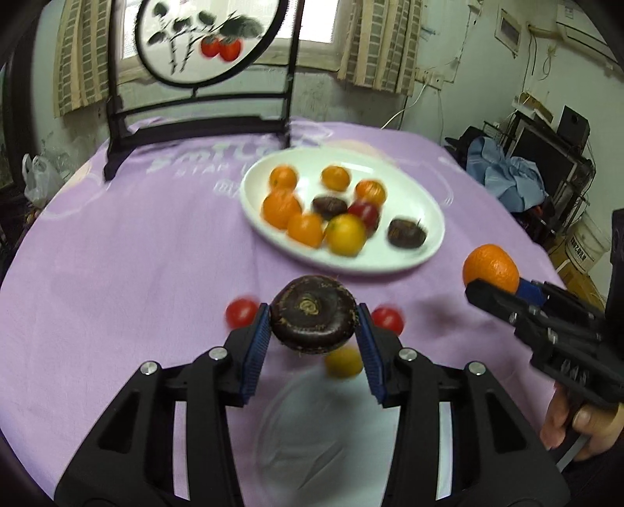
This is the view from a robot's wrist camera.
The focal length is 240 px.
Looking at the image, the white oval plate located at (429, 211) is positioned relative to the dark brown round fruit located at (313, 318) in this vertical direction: up.
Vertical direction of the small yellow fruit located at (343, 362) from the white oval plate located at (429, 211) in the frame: down
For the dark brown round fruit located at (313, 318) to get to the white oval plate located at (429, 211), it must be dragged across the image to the right.
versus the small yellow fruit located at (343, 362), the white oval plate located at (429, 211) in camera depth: farther
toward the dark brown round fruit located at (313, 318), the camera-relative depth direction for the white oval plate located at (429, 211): closer
